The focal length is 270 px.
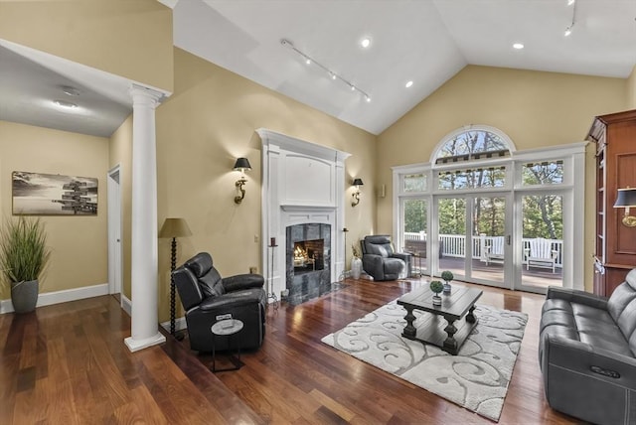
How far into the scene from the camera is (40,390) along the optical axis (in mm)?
2189

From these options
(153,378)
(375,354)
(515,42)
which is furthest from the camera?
(515,42)

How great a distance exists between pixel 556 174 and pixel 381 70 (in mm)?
3835

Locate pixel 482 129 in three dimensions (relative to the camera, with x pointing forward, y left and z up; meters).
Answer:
(5.71, -3.50, 1.77)

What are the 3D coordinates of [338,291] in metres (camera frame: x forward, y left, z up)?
(5.27, -0.40, -1.55)

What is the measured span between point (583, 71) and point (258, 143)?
222 inches

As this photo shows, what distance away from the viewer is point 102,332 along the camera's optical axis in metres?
3.27

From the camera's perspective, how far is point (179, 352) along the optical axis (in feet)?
9.44

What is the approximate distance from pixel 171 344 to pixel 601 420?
3843mm

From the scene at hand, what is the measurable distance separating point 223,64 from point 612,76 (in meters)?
6.25

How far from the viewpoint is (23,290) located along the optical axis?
381 centimetres

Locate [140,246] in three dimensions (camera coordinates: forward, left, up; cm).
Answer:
(290, 192, -37)

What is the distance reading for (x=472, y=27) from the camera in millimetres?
4449

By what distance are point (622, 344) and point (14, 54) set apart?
5775 millimetres

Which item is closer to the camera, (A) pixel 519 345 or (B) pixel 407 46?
(A) pixel 519 345

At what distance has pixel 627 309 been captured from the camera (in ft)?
8.43

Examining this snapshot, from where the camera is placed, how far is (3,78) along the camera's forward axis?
8.82 ft

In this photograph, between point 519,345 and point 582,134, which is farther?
point 582,134

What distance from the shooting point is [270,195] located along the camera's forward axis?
459cm

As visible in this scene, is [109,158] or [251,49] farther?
[109,158]

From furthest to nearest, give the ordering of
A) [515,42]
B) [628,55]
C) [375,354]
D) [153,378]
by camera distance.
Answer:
1. [515,42]
2. [628,55]
3. [375,354]
4. [153,378]

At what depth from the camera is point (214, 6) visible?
3.24 m

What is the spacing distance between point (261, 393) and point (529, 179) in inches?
237
